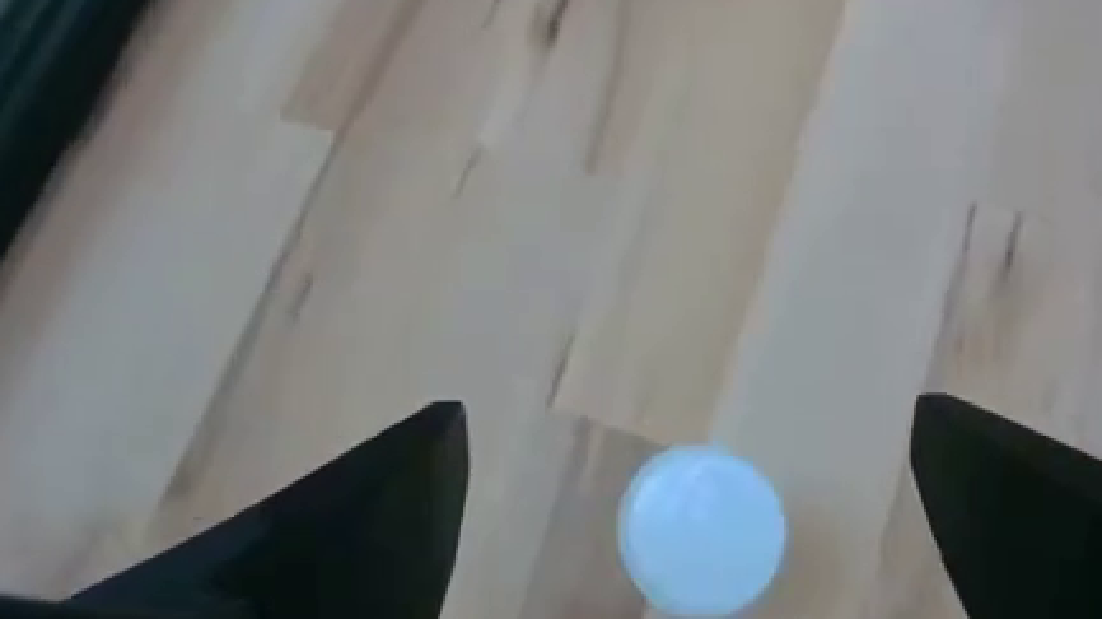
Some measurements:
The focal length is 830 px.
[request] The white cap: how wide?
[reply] 26mm
